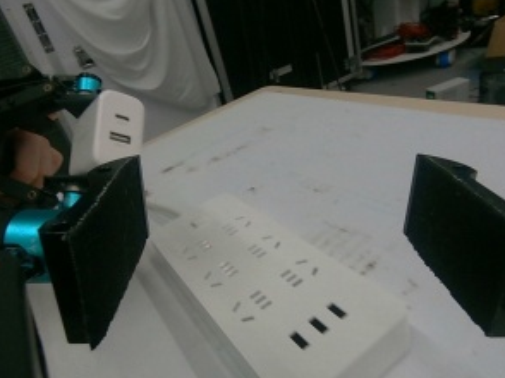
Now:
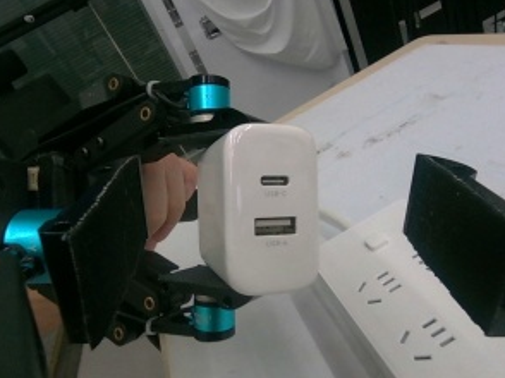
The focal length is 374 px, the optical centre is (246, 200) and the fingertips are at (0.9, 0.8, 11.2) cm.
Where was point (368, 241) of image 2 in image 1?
[194, 221]
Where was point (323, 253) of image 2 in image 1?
[160, 232]
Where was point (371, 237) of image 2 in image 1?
[196, 219]
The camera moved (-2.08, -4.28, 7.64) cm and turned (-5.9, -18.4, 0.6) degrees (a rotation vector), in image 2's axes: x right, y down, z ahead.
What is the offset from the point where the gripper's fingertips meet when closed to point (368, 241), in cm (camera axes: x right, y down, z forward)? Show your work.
In image 1: (194, 221)
Lens distortion: small
With the camera's turn undone = (194, 221) rotated by (5.9, 18.4, -0.6) degrees = (315, 182)
Disparity in y = 182 - 241 = -59 px
Pixels from centre = 182 - 200 = -18 px
Depth = (focal length × move down - pixels from centre × move ahead) / disparity = (374 × (-4.28) - (-18) × 7.64) / (-59) = (-1600.72 - (-137.52)) / (-59) = -1463.2 / (-59) = 24.8 cm
Right of the camera = (x - centre x) × depth / focal length = (368 - 246) × 24.8 / 374 = 8.1 cm
Down from the camera = (y - centre y) × depth / focal length = (241 - 200) × 24.8 / 374 = 2.7 cm
From the fingertips = (right, down, depth) - fingertips = (8.1, 2.7, 24.8) - (0.9, 0.8, 11.2) = (7.2, 1.9, 13.6) cm
If I closed now, would that point be between the fingertips? no
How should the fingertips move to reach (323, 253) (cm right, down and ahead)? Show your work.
In image 1: (160, 232)
Lens distortion: small
With the camera's turn undone = (160, 232) rotated by (5.9, 18.4, -0.6) degrees = (282, 193)
Disparity in y = 193 - 253 = -60 px
Pixels from centre = 193 - 200 = -7 px
Depth = (focal length × move down - pixels from centre × move ahead) / disparity = (374 × (-4.28) - (-7) × 7.64) / (-60) = (-1600.72 - (-53.48)) / (-60) = -1547.24 / (-60) = 25.8 cm
Right of the camera = (x - centre x) × depth / focal length = (323 - 246) × 25.8 / 374 = 5.3 cm
Down from the camera = (y - centre y) × depth / focal length = (253 - 200) × 25.8 / 374 = 3.7 cm
From the fingertips = (right, down, depth) - fingertips = (5.3, 3.7, 25.8) - (0.9, 0.8, 11.2) = (4.4, 2.9, 14.6) cm
If I closed now, would that point be between the fingertips? no
